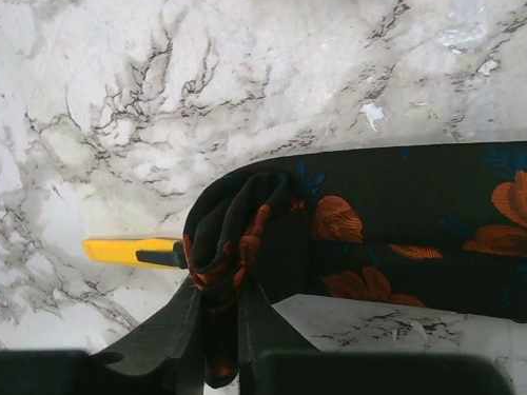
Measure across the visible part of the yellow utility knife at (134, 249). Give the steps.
Actual size ≈ 1.4 cm
Endpoints: (134, 239), (134, 265)
Size in pixels = 265 − 239 = 26 px
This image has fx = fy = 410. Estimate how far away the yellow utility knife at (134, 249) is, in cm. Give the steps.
Distance from the camera = focal length × actual size / size in pixels = 410 × 1.4 / 26 = 22.1 cm
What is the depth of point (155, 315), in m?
0.101
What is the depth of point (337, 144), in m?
0.148
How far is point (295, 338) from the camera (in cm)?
8.6
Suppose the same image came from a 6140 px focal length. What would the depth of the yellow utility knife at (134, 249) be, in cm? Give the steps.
Distance from the camera = focal length × actual size / size in pixels = 6140 × 1.4 / 26 = 330.6 cm
